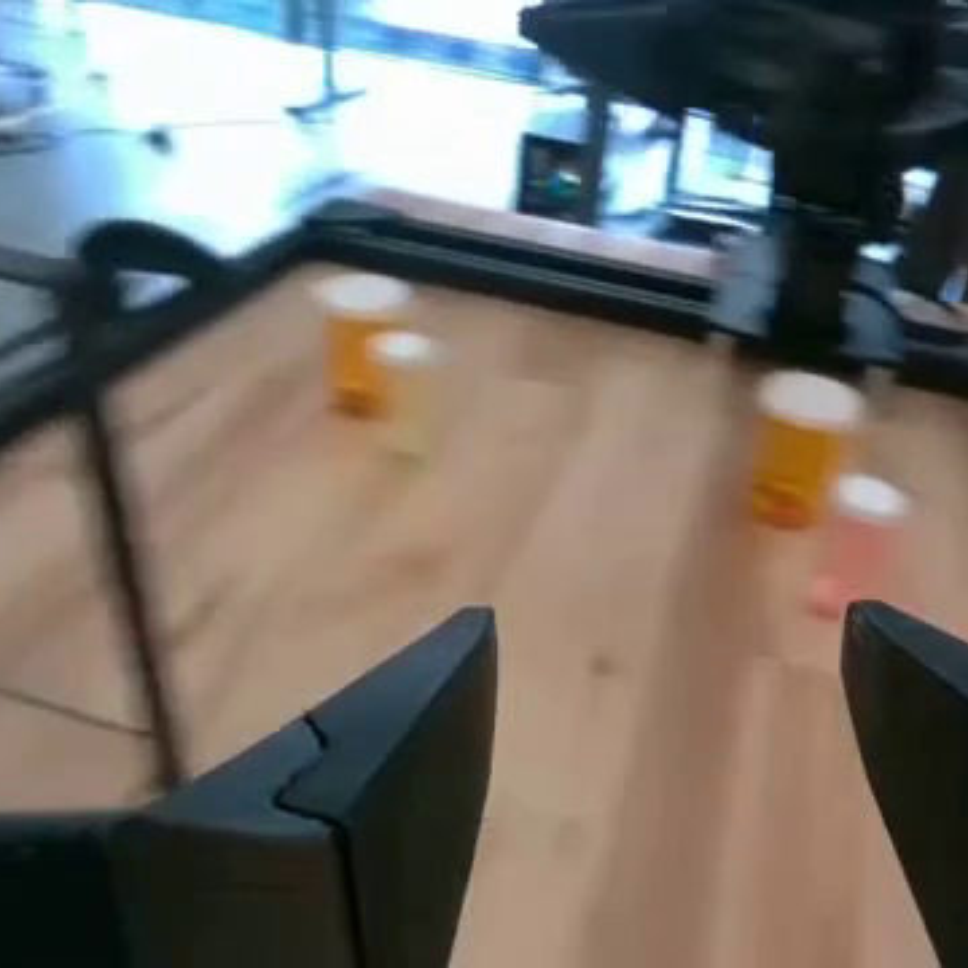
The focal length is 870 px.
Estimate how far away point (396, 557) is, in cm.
38.3
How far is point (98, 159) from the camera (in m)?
3.23
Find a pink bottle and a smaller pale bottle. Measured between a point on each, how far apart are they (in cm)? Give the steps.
Pink bottle: pixel (869, 506), depth ≈ 35.0 cm
Smaller pale bottle: pixel (404, 350), depth ≈ 41.3 cm
Difference across the image ≈ 21.3 cm
Depth difference = 41.3 − 35.0 = 6.3 cm
Straight-line distance = √(difference across the image² + depth difference²) = √(21.3² + 6.3²) = 22.2 cm
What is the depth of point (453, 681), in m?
0.08
